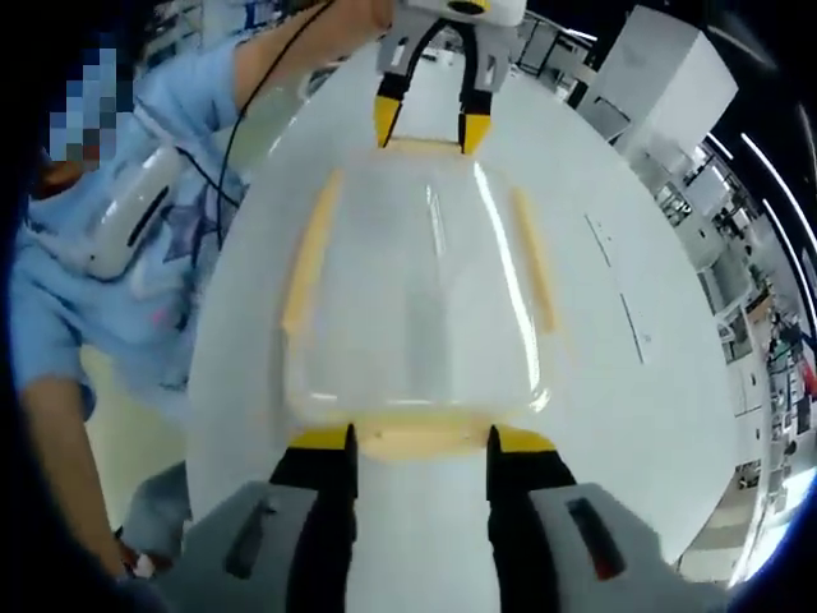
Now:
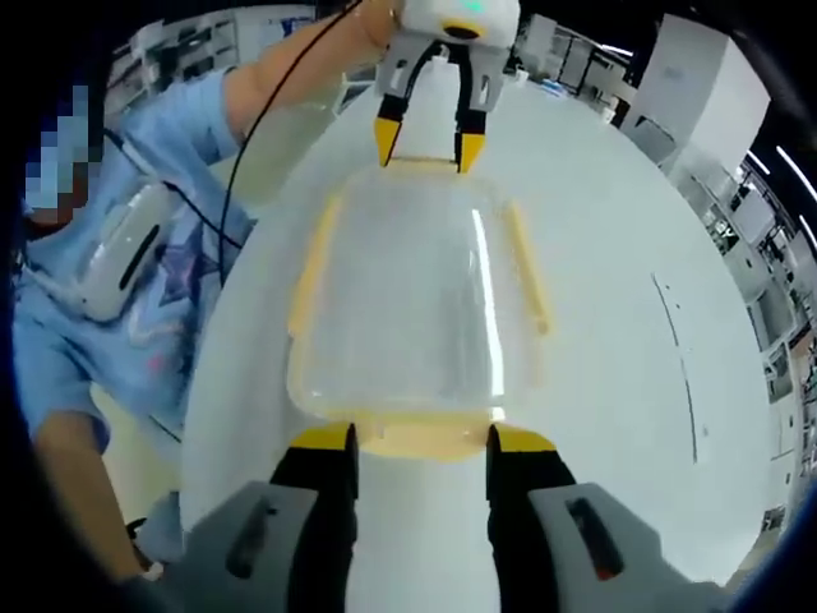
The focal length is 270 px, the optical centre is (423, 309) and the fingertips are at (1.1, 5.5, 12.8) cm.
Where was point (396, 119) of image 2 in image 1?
[397, 98]
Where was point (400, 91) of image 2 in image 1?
[401, 69]
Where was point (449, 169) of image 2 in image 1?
[452, 151]
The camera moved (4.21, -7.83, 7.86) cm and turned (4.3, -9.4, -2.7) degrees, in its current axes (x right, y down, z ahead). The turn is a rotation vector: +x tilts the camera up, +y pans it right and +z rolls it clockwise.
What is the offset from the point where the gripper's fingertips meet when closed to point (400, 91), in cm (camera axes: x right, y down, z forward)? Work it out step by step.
Match in image 1: (401, 69)
Lens distortion: large, but it has little effect on this depth
Corrected for the turn = (401, 69) rotated by (-4.3, 9.4, 2.7) degrees = (456, 103)
Parallax in x = 456 - 400 = 56 px
Pixels from centre = 456 - 423 = 33 px
Depth = (focal length * move right - pixels from centre * move ahead) / parallax = (270 * 4.21 - 33 * 7.86) / 56 = (1136.7 - 259.38) / 56 = 877.32 / 56 = 15.7 cm
Right of the camera ≈ -1.8 cm
Down from the camera ≈ -16.9 cm
Offset = (right, down, depth) - fingertips = (-1.8, -16.9, 15.7) - (1.1, 5.5, 12.8) = (-2.9, -22.4, 2.9) cm
Between the fingers? no
